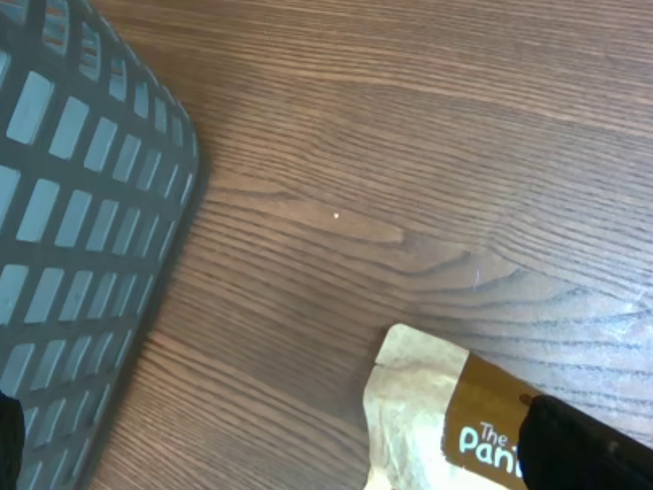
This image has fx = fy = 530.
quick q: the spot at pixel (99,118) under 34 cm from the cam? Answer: yes
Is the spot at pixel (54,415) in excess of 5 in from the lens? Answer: yes
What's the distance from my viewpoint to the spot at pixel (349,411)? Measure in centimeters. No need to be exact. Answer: 32
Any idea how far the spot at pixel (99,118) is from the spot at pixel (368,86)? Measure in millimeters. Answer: 189
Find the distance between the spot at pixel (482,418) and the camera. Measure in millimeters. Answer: 264
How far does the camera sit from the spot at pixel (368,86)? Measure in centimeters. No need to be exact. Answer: 35
